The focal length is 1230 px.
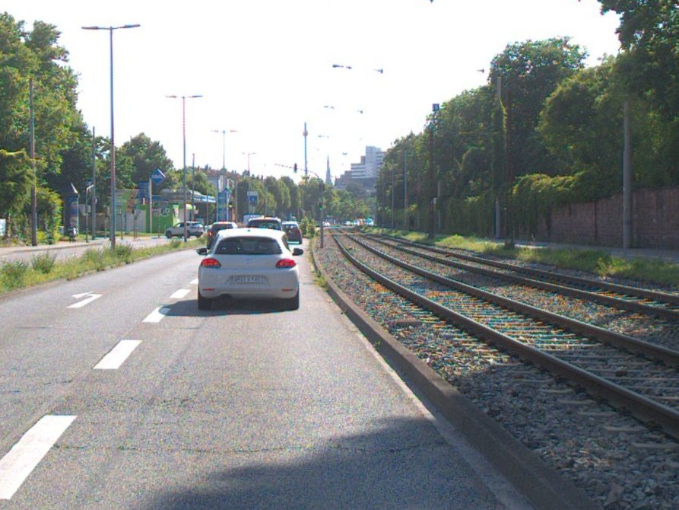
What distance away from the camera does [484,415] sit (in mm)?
9149

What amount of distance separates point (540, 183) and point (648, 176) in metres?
24.9

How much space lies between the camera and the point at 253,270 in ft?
66.8

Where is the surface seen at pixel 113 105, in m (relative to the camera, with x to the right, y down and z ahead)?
(-8.76, -5.51, 47.00)

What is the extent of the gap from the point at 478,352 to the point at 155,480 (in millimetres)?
7027

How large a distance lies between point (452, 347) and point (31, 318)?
8297 mm

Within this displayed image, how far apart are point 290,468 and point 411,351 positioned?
6564 mm

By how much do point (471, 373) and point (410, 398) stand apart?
3.67 ft

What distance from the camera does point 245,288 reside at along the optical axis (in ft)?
66.3

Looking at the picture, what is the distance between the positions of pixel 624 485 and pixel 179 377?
6.57 m

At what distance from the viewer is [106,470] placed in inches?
301

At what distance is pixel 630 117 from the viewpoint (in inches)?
1964

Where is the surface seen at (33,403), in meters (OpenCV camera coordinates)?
(-2.64, 1.23, 10.51)

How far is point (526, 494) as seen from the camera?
23.8 feet

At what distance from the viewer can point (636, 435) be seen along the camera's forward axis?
8.42m

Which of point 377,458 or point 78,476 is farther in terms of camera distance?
point 377,458

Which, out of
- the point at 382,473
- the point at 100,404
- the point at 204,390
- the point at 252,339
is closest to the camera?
the point at 382,473

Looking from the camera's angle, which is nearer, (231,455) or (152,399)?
(231,455)

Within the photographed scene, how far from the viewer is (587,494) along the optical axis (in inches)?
259

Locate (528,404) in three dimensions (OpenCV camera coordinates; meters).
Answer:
(1.51, 1.15, 10.05)

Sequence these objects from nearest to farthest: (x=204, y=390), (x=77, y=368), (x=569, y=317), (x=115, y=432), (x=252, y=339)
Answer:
(x=115, y=432)
(x=204, y=390)
(x=77, y=368)
(x=252, y=339)
(x=569, y=317)

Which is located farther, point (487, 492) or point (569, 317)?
point (569, 317)

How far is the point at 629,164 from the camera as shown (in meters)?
51.3
